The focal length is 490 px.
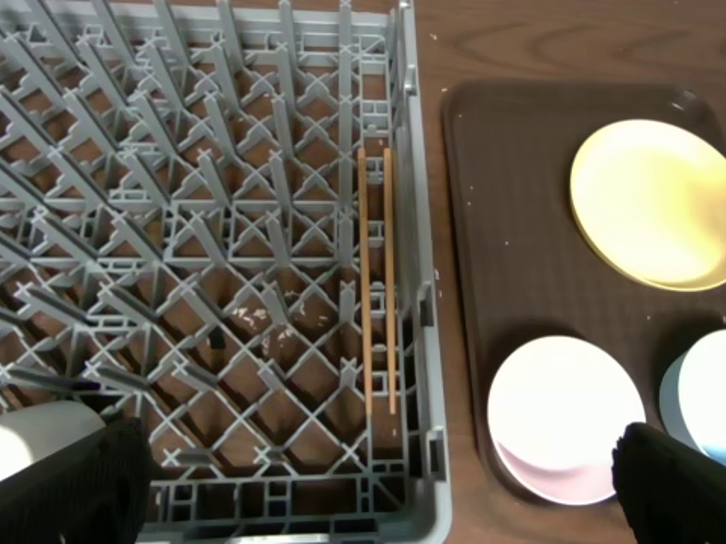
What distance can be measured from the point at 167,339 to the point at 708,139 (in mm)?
565

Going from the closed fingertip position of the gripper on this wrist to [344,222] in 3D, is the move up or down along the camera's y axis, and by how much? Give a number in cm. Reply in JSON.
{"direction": "up", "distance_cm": 7.6}

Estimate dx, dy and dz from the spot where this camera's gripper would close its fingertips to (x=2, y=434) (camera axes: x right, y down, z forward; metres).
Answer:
(-0.206, 0.058, 0.188)

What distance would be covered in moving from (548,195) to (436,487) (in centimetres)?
30.7

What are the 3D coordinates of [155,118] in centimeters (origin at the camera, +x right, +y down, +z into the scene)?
(-17.0, -12.6, 40.8)

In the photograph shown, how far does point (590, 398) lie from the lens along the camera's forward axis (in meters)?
0.38

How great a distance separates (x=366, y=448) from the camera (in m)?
0.38

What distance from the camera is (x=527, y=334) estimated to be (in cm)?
42.2

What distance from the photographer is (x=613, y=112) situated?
0.51 m

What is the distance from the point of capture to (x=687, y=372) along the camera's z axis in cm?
39.2

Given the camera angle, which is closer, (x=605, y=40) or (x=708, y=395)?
(x=708, y=395)

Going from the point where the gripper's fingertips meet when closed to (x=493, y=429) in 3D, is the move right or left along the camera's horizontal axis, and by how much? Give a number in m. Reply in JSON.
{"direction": "right", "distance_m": 0.094}

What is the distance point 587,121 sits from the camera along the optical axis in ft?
1.66

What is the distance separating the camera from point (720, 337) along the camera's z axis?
386 millimetres

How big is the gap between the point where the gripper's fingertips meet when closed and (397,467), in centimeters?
30.2

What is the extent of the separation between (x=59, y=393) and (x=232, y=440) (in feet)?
0.43

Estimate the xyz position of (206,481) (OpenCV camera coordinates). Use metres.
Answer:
(-0.114, 0.152, 0.361)

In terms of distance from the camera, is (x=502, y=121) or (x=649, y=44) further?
(x=649, y=44)

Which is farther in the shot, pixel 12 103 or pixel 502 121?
pixel 502 121

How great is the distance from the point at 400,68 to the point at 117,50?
0.27 metres

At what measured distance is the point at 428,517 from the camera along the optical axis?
0.30 meters

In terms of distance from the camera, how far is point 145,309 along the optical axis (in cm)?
38.5

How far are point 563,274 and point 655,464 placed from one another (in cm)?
38.9

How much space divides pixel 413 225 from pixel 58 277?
0.29 m

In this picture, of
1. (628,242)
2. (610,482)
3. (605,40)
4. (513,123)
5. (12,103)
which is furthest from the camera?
(605,40)

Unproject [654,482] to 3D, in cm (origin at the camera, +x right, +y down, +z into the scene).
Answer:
(5.0, 3.6, 8.1)

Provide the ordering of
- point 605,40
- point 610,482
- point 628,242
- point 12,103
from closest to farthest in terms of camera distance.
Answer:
point 610,482, point 12,103, point 628,242, point 605,40
